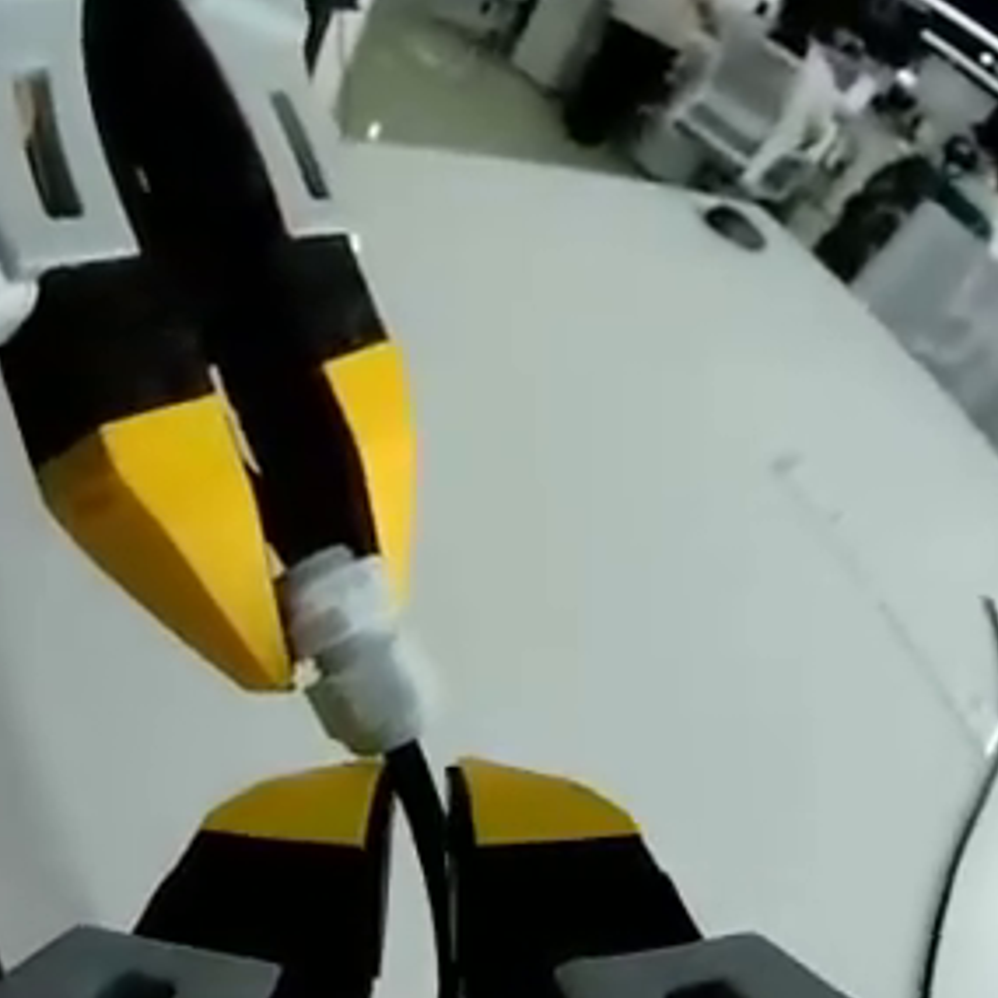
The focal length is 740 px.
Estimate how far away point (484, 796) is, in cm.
8.9
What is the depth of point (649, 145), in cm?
316.4
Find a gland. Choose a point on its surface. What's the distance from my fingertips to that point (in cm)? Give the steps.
Where the fingertips would meet: pixel (415, 745), depth ≈ 12.5 cm
Gland: pixel (355, 642), depth ≈ 10.6 cm
Forward = object depth − fingertip depth = 10.6 − 12.5 = -1.9 cm
Right of the fingertips ≈ -1.0 cm
Down from the fingertips ≈ -2.7 cm
Distance = √(forward² + right² + down²) = √((-1.9)² + (-1.0)² + (-2.7)²) = 3.4 cm
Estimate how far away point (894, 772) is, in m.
0.343
